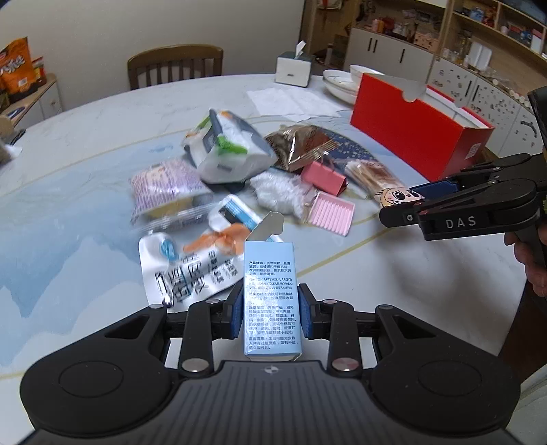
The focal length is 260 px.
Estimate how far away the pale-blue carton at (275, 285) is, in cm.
14.4
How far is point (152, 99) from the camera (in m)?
0.461
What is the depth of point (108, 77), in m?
0.858
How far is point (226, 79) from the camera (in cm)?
57.8
